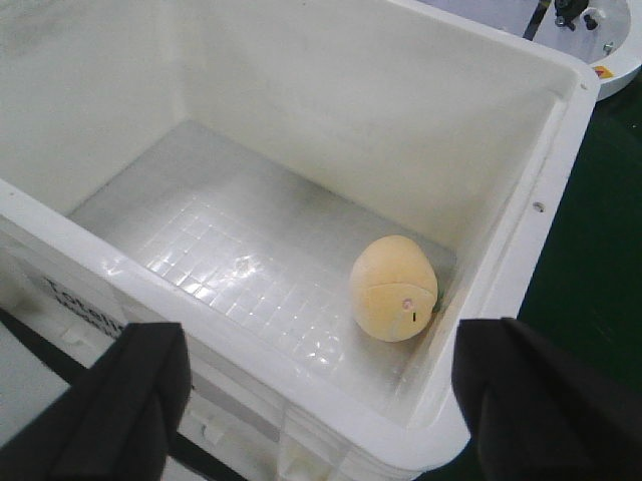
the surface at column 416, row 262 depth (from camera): 385 mm
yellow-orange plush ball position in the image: column 393, row 287
